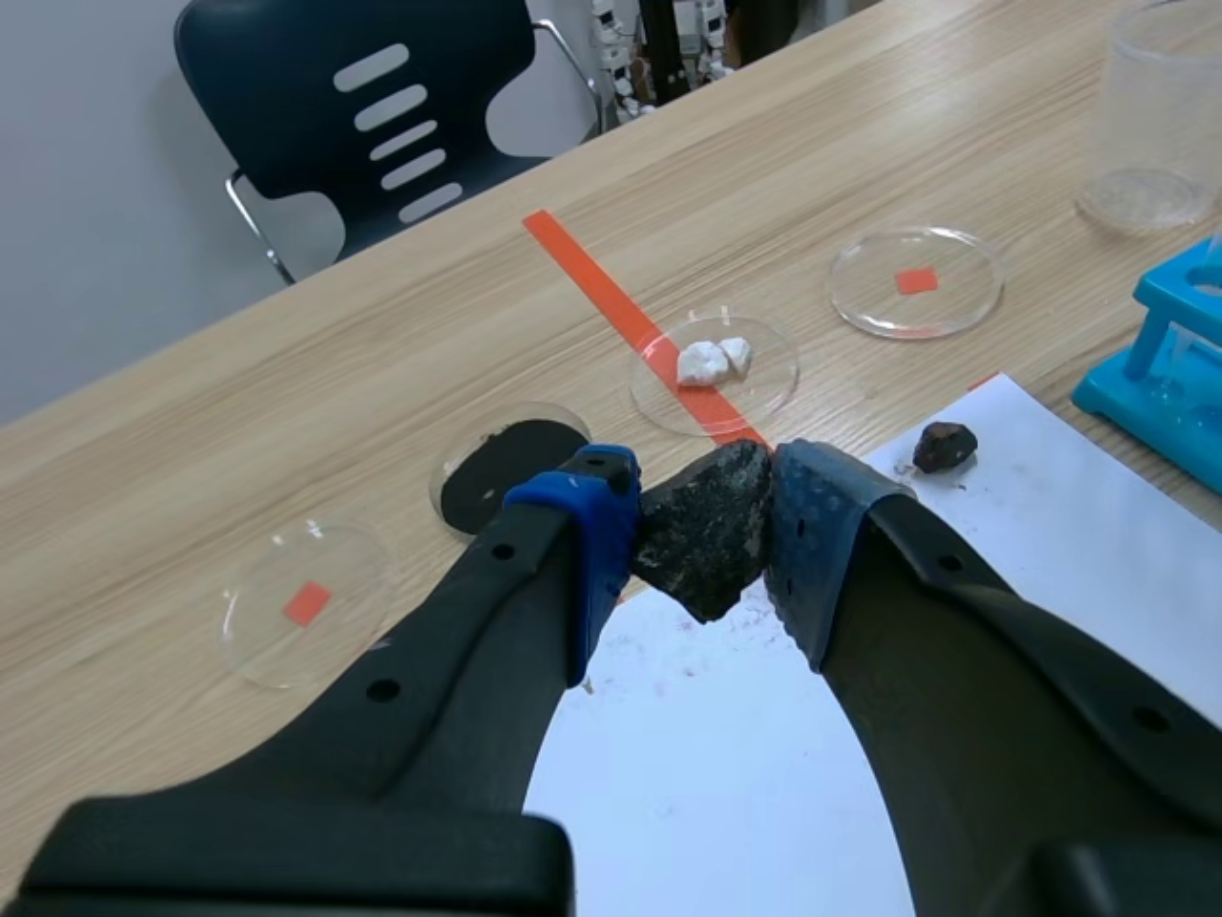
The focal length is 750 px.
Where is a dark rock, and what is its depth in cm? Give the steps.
Location: (701, 533)
Endpoints: (641, 525), (766, 534)
Size in the image = √((766 - 641)² + (534 - 525)²) = 125 px
Actual size ≈ 2.3 cm
Depth = focal length · actual size / size in the image = 750 · 2.3 / 125 = 13.8 cm
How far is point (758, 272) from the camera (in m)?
0.459
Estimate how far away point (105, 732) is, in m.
0.353
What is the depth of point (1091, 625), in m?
0.285
